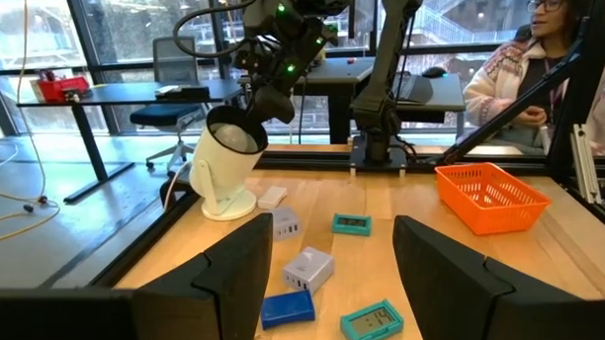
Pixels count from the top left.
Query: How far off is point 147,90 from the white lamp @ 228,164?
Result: 2.11 meters
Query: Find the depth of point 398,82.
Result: 1.21 meters
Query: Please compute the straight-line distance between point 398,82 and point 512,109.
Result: 0.63 meters
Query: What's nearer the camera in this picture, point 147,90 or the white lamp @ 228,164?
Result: The white lamp @ 228,164
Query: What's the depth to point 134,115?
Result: 2.63 meters
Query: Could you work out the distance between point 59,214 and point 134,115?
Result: 0.93 meters
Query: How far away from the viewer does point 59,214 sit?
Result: 2.34 meters
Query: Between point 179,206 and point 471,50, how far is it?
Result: 3.33 meters
